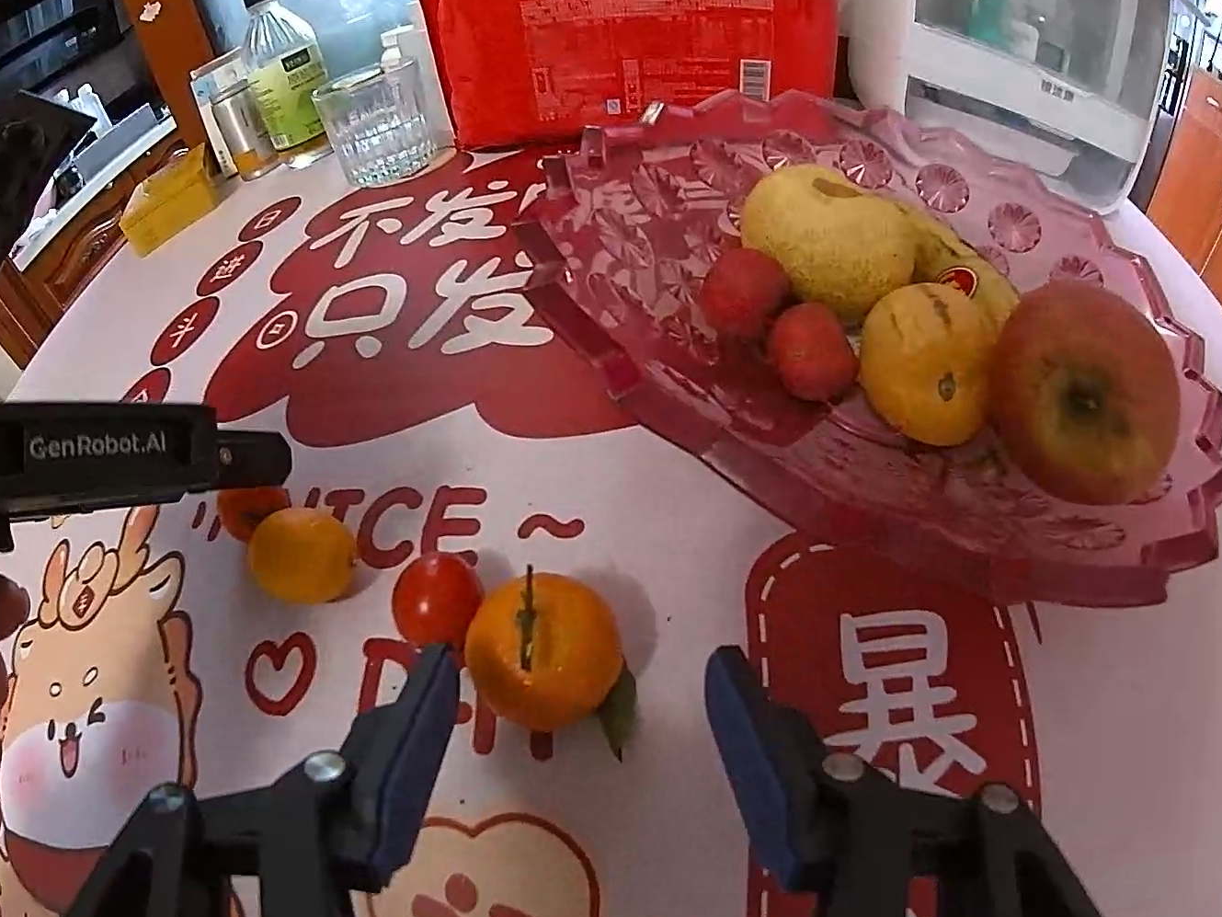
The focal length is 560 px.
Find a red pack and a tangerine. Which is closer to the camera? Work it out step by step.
Red pack: pixel (626, 35), depth ≈ 26.0 cm
Tangerine: pixel (544, 648), depth ≈ 12.4 cm
Compare the depths: 12.4 < 26.0
Closer: tangerine
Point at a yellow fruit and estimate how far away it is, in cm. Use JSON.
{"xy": [300, 553], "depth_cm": 15.3}
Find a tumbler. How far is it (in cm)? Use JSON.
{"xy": [377, 121], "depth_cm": 31.9}
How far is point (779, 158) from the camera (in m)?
0.22
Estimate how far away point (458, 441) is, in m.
0.20
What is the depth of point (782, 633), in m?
0.15
